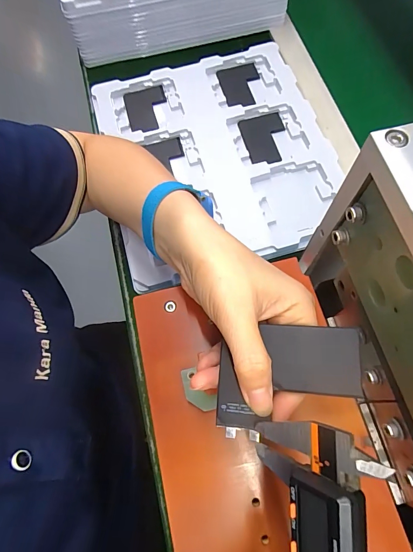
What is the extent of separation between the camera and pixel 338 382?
7.15 inches

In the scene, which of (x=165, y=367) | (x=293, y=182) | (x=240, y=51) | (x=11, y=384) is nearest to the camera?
(x=11, y=384)

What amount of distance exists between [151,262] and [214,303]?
0.204 m

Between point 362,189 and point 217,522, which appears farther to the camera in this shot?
point 217,522

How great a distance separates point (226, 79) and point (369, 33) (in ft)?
1.756

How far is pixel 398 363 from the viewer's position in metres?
0.174

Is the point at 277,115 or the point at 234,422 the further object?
the point at 277,115

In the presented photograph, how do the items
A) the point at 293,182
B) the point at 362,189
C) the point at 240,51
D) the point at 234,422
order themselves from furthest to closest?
the point at 240,51, the point at 293,182, the point at 234,422, the point at 362,189

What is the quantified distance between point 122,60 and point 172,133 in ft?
0.655

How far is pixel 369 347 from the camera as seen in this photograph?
213 mm

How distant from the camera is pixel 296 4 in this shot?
71.9 cm

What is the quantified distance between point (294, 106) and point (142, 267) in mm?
296

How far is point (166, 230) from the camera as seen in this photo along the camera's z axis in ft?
0.778

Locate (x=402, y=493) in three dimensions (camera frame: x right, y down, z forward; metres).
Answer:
(0.123, 0.136, 0.211)

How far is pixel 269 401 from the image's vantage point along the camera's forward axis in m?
0.181

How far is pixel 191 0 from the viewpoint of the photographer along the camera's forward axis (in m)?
0.468

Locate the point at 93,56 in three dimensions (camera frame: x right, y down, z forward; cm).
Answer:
(-17.5, -33.9, 52.1)

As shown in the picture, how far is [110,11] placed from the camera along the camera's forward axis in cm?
46.6

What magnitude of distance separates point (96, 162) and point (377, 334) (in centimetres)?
29.2

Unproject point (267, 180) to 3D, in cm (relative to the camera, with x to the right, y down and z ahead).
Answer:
(7.7, -12.1, 42.6)

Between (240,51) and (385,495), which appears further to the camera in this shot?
(240,51)

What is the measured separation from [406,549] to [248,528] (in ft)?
0.307

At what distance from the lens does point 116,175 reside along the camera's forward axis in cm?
32.1
